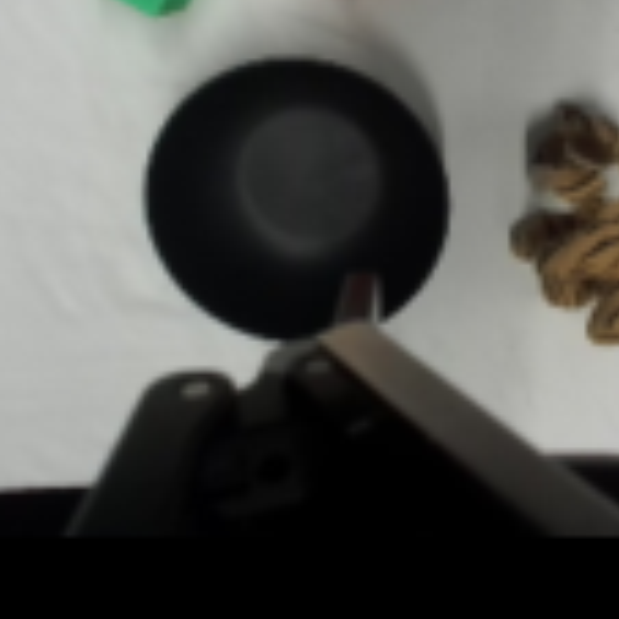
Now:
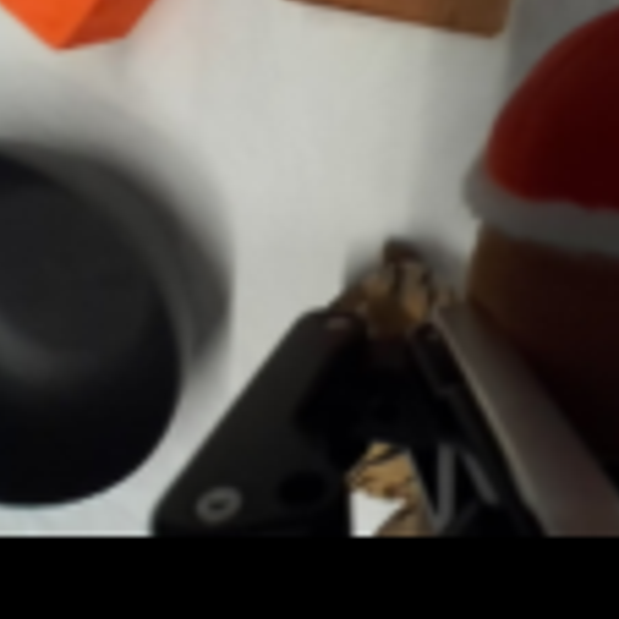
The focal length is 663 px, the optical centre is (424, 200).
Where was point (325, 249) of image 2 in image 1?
[512, 118]
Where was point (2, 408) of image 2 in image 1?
[282, 281]
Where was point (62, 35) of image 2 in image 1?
out of view
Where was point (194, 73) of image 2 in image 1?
out of view
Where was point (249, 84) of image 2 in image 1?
[450, 0]
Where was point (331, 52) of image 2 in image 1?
out of view
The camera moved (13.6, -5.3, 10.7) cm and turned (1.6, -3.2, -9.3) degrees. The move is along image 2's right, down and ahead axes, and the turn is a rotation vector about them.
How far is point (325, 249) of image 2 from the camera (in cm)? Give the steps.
In image 1: (512, 118)
Lens distortion: small
Corrected for the turn = (512, 118) rotated by (-1.6, 3.2, 9.3) degrees = (560, 154)
Disparity in x = 560 − 325 = 235 px
Pixels from centre = 560 − 424 = 136 px
Depth = (focal length × move right − pixels from centre × move ahead) / disparity = (663 × 13.6 − 136 × 10.7) / 235 = (9016.8 − 1455.2) / 235 = 7561.6 / 235 = 32.2 cm
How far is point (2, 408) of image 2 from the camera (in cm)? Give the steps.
In image 1: (282, 281)
Lens distortion: small
Corrected for the turn = (282, 281) rotated by (-1.6, 3.2, 9.3) degrees = (307, 278)
Disparity in x = 307 − 2 = 305 px
Pixels from centre = 307 − 424 = -117 px
Depth = (focal length × move right − pixels from centre × move ahead) / disparity = (663 × 13.6 − (-117) × 10.7) / 305 = (9016.8 − (-1251.9)) / 305 = 10268.7 / 305 = 33.7 cm
